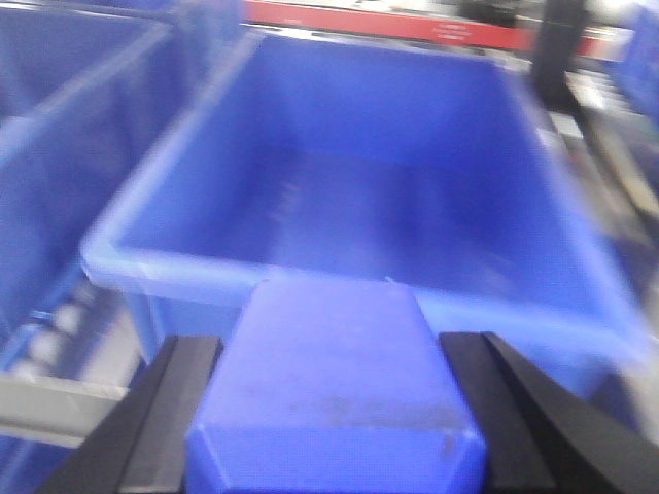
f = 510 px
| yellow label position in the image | yellow label not visible |
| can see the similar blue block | yes |
